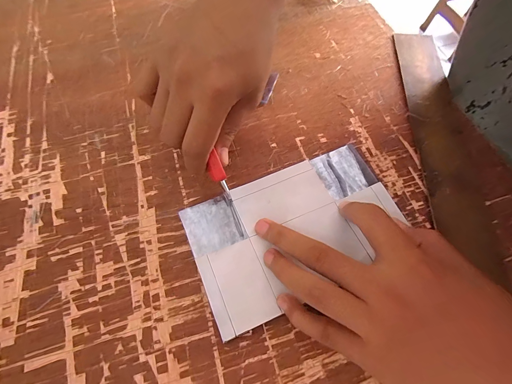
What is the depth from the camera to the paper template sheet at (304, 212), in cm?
22.2
